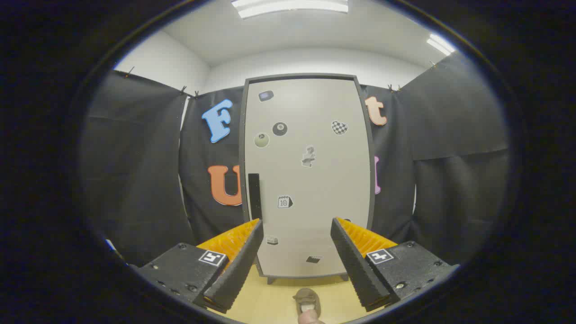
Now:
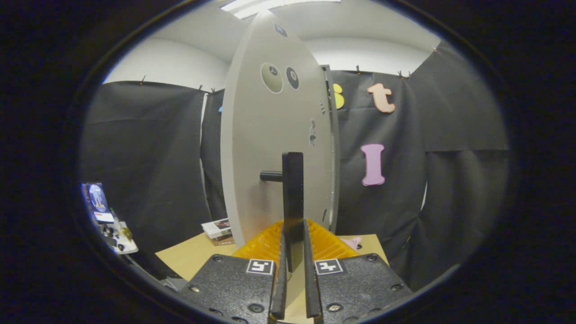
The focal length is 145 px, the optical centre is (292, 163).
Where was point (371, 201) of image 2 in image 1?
hidden
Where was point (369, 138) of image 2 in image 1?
hidden
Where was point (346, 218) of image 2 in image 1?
hidden
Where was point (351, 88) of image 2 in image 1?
hidden
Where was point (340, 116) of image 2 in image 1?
hidden
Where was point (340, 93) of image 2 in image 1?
hidden
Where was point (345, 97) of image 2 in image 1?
hidden
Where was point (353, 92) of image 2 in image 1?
hidden
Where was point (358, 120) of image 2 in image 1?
hidden
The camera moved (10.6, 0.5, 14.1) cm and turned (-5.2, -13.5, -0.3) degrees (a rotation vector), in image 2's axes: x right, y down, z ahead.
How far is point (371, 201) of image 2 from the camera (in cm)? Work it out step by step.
Match in image 1: hidden, so can't triangulate
Depth by eye ~ 71.9 cm
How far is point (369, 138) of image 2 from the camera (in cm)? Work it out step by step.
Match in image 1: hidden, so can't triangulate
Depth by eye ~ 72.0 cm
